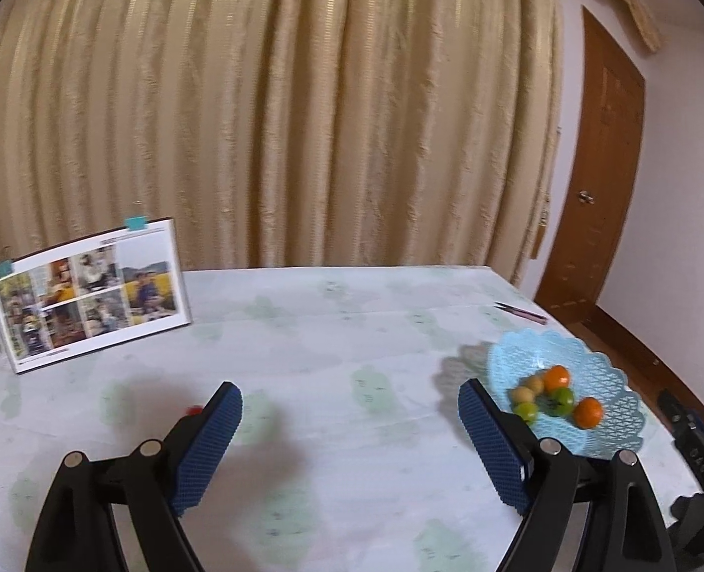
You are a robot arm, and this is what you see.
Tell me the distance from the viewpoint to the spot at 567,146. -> It's about 1139mm away.
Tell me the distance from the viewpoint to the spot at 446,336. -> It's about 408mm away.
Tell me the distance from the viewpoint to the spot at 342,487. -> It's about 208mm away.
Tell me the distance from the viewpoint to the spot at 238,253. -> It's about 826mm away.
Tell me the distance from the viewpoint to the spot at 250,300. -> It's about 436mm away.
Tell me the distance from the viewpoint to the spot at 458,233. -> It's about 1061mm away.
